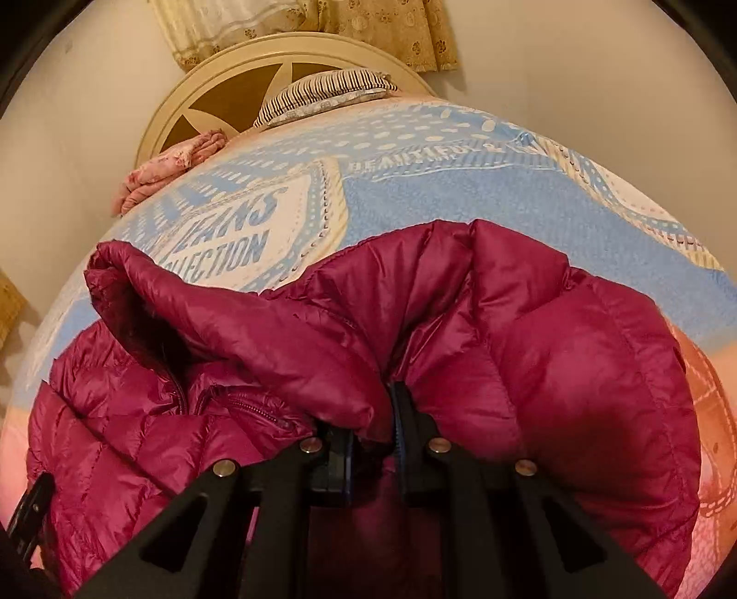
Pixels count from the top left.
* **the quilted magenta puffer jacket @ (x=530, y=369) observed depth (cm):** 8.3
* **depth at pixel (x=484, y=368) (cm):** 10.0
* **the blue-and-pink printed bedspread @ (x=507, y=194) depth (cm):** 21.7
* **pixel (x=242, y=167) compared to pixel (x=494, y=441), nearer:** pixel (x=494, y=441)
